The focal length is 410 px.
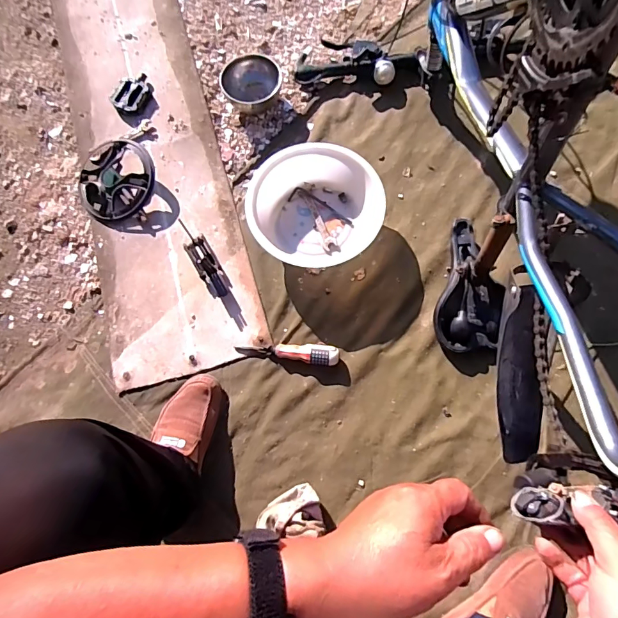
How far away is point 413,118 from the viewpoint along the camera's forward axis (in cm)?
86.9

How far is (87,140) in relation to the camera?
87.7 cm

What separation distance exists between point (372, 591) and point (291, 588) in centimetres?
5.1

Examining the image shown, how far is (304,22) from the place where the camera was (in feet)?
3.081

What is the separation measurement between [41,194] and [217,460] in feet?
2.204

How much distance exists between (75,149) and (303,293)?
1.949 ft

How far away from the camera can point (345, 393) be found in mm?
745

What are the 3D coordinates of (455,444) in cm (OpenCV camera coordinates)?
(25.8, 23.8, 71.5)

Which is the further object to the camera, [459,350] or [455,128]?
[455,128]

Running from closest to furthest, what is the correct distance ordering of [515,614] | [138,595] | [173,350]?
1. [138,595]
2. [515,614]
3. [173,350]

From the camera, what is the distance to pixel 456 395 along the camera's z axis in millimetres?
730

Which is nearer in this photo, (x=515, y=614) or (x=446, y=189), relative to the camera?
(x=515, y=614)

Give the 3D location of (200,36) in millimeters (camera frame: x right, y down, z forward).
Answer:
(-247, -619, 927)

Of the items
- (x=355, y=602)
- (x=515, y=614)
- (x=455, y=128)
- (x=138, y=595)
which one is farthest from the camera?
(x=455, y=128)

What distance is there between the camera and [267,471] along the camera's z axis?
28.09 inches

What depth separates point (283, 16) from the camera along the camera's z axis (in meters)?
0.941

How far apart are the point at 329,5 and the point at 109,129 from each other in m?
0.578

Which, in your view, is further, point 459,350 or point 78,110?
point 78,110

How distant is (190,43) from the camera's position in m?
0.919

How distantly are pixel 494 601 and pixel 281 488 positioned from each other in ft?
1.176

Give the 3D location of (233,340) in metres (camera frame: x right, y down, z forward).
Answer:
(-0.144, 0.060, 0.771)

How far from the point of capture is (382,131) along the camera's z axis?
0.864 metres

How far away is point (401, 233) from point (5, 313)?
0.815 meters
